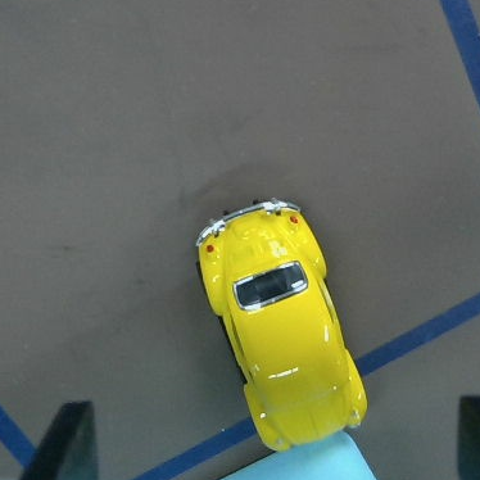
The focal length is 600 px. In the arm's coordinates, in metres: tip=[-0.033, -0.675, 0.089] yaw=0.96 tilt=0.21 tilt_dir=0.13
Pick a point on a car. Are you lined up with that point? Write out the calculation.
Car: at (261, 266)
Going straight down, the gripper lands at: (241, 322)
Gap right in the picture ≈ 0.008 m
Gap up in the picture ≈ 0.019 m
Picture right, in the arm's axes = (cos(yaw), sin(yaw)) = (cos(0.96), sin(0.96)) = (0.574, 0.819)
Picture up, in the arm's axes = (-sin(yaw), cos(yaw)) = (-0.819, 0.574)
Move = gap right × picture right + gap up × picture up = 0.008 × (0.574, 0.819) + 0.019 × (-0.819, 0.574) = (-0.011, 0.017) m
Goal = tip + move = (-0.033, -0.675) + (-0.011, 0.017) = (-0.044, -0.658) m
Length of the move = √((-0.011)² + 0.017²) = 0.02025 m
Lined up (within 0.02 m)? 0.02025 ≥ 0.02, so no
